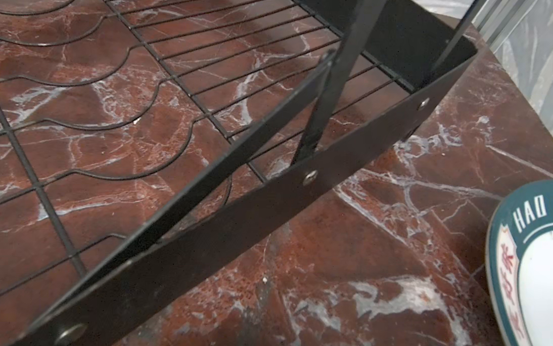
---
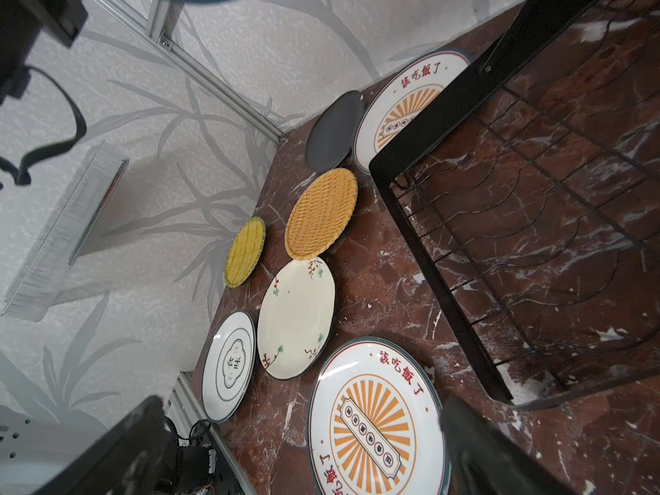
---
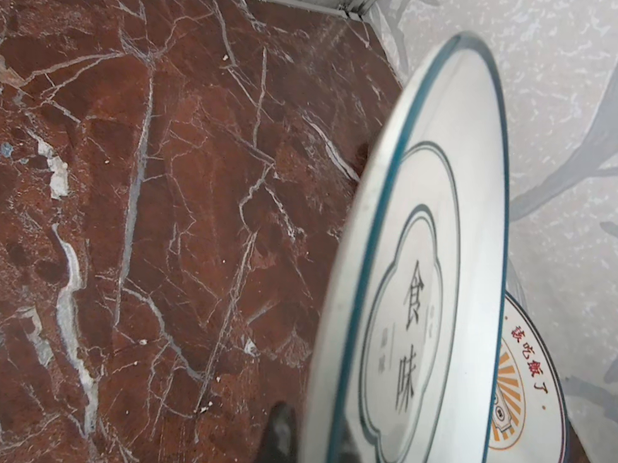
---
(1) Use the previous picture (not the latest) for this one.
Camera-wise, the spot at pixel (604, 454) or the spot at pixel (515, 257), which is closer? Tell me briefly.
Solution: The spot at pixel (604, 454) sits closer.
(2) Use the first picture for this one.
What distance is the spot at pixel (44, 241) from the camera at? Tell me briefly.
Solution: Around 15.1cm.
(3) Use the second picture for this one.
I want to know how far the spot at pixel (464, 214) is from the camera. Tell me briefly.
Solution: I'd say 34.4cm.
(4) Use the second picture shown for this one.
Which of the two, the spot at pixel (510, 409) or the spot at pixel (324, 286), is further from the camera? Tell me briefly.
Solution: Looks like the spot at pixel (324, 286).
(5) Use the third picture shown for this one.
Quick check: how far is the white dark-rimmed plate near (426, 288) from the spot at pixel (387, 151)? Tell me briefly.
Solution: Looks like 9.7cm.
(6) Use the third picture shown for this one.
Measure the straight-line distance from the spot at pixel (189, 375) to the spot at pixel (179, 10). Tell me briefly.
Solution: About 34.2cm.
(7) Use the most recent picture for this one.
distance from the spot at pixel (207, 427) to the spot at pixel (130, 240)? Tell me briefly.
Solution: 13.4cm
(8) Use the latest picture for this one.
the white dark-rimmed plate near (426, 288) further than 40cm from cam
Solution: No
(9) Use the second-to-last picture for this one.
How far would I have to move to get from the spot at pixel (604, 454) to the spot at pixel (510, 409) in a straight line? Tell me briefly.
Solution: I get 5.4cm.
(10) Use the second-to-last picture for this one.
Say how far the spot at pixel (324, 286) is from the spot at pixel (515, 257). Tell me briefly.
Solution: Somewhere around 25.0cm.
